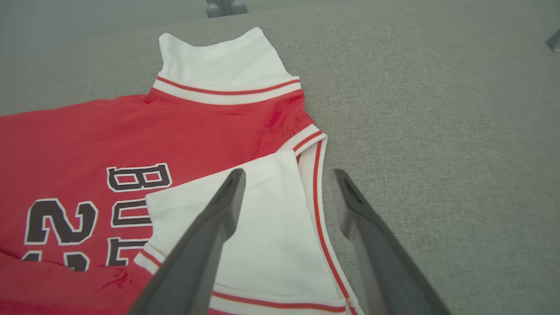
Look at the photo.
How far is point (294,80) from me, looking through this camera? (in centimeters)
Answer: It's about 21.9 centimeters away.
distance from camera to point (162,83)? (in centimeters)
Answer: It's about 23.1 centimeters away.
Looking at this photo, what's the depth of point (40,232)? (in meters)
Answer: Its depth is about 0.193 meters.
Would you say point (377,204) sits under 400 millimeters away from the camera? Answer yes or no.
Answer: Yes
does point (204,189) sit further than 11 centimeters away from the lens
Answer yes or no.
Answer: Yes
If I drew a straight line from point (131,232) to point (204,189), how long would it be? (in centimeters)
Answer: 7.5 centimeters
